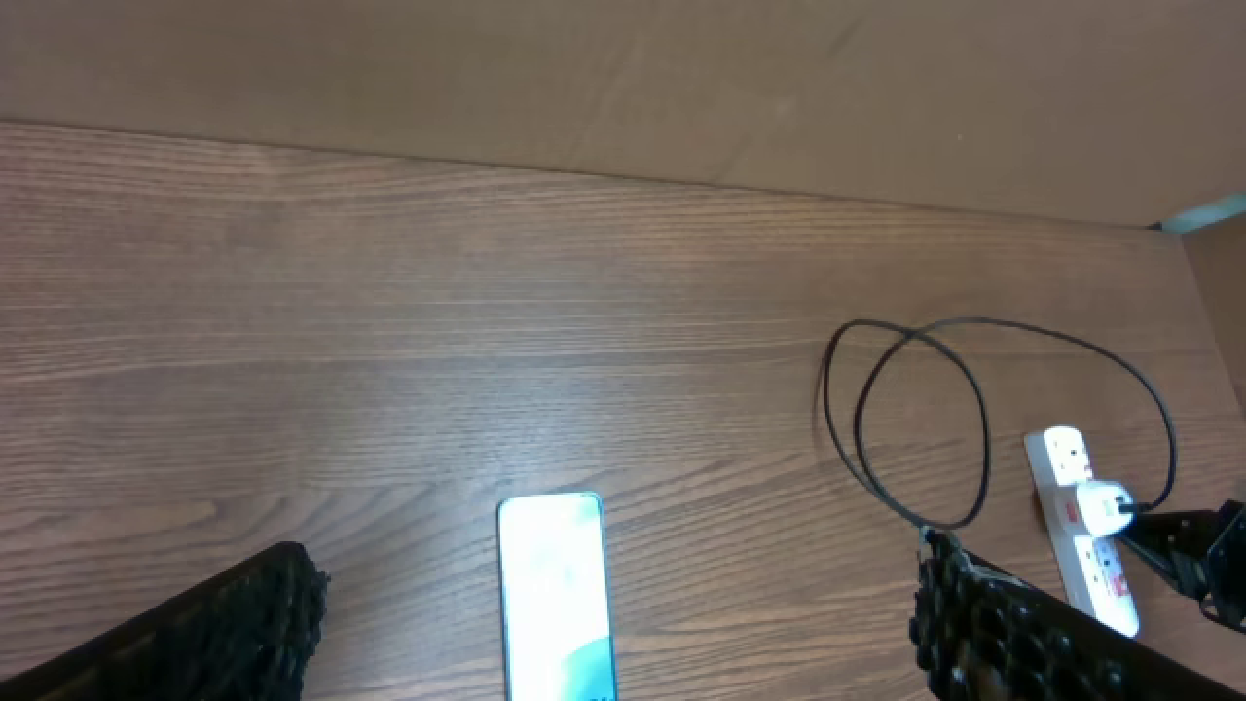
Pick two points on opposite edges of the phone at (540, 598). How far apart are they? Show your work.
True size ~ 7.5 cm
Opposite edges: (504, 601), (609, 595)
Size in the image = sqrt((609 - 504)**2 + (601 - 595)**2) = 105 px
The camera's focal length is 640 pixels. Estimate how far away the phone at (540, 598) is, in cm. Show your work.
Distance = focal length * true size / size in the image = 640 * 7.5 / 105 = 45.7 cm
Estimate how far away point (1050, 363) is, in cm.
71.1
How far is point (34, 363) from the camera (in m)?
0.381
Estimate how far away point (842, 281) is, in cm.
63.2
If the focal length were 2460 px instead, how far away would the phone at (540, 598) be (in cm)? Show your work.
Distance = focal length * true size / size in the image = 2460 * 7.5 / 105 = 175.7 cm
